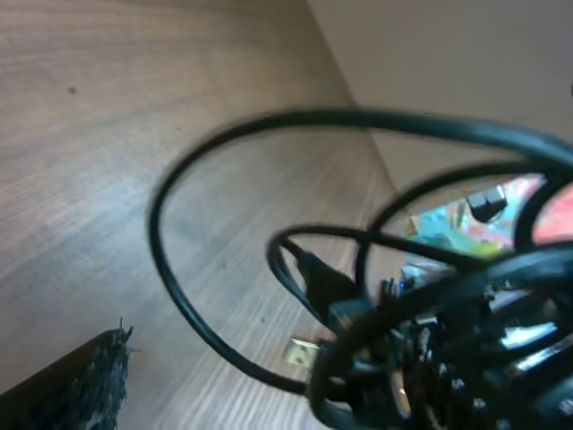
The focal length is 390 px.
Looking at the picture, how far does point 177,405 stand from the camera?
25.2 cm

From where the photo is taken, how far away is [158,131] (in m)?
0.323

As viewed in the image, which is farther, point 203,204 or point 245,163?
point 245,163

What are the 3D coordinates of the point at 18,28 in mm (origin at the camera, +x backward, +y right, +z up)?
(-243, -174, 121)

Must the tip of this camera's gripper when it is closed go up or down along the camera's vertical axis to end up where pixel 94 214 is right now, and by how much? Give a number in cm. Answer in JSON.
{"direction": "up", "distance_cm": 3.4}

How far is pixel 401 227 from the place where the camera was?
91.9cm

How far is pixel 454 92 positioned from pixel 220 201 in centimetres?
70.4

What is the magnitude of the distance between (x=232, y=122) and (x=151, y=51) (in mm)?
112

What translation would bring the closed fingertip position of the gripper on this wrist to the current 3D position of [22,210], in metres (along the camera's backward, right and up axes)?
(-0.113, -0.142, 0.036)

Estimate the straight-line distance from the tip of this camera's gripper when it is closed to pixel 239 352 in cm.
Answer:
23.8

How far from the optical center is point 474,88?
84.5 centimetres

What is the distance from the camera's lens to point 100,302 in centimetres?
23.0

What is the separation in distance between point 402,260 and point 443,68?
1.390ft

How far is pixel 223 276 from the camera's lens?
333 millimetres

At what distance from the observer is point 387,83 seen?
89.5cm

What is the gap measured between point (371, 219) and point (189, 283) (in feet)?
1.663

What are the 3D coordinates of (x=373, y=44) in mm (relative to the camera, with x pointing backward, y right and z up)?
(-868, 192, 378)

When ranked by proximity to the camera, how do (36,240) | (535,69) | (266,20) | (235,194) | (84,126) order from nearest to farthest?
(36,240) < (84,126) < (235,194) < (266,20) < (535,69)

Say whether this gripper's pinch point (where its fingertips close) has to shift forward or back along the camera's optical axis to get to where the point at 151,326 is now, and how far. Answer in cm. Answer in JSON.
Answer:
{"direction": "forward", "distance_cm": 16.0}

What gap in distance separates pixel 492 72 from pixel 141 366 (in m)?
0.874

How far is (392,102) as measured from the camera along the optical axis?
909 mm

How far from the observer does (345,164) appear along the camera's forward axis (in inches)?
28.23

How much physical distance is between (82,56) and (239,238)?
19.7 cm

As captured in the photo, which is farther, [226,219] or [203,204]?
[226,219]

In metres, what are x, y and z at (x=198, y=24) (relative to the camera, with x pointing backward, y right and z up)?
(-0.437, -0.100, 0.217)

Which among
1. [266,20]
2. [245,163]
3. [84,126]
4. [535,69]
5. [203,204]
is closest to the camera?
[84,126]
